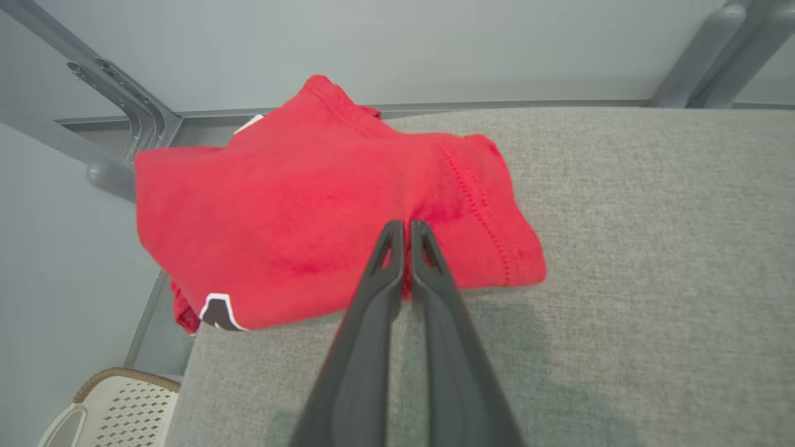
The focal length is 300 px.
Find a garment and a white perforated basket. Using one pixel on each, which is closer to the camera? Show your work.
Garment: pixel (279, 205), depth: about 15.5 cm
White perforated basket: pixel (106, 403), depth: about 42.0 cm
Compare the depths: 15.5 < 42.0
Answer: garment
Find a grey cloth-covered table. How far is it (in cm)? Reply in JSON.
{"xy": [621, 248], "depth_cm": 13.0}
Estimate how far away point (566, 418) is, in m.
0.108
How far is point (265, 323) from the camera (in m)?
0.146
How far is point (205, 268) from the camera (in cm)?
16.1
